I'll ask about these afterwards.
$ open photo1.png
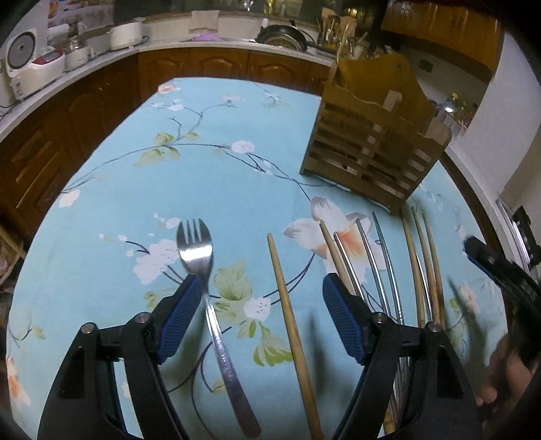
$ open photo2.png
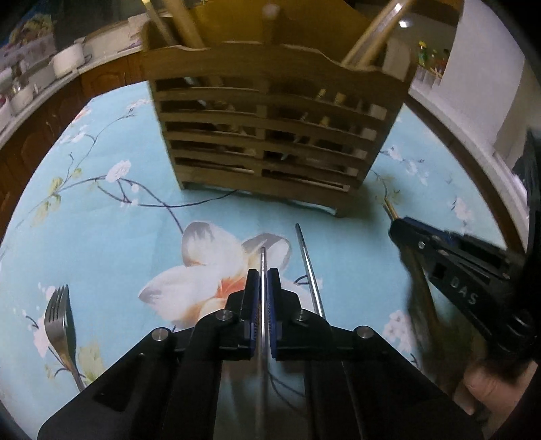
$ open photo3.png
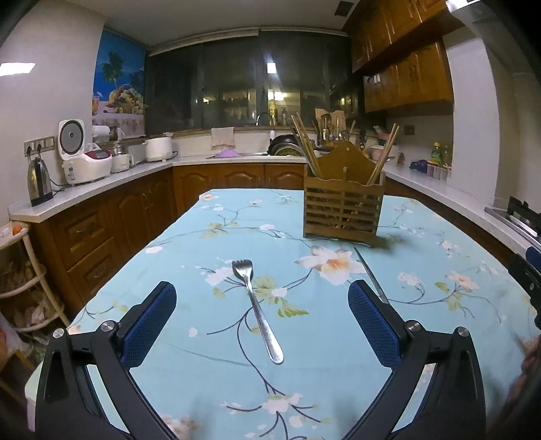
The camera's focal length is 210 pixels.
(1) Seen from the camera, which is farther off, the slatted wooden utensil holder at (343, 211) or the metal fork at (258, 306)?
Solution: The slatted wooden utensil holder
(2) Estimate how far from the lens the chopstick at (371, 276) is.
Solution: 26.9 cm
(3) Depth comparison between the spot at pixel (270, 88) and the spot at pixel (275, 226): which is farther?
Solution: The spot at pixel (270, 88)
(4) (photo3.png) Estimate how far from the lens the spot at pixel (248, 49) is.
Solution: 164.9 cm
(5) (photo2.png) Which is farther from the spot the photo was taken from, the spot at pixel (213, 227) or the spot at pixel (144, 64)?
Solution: The spot at pixel (213, 227)
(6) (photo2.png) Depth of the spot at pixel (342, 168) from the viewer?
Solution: 13.2 cm
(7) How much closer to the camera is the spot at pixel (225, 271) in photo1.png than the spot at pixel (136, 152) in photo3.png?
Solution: 143.1 cm
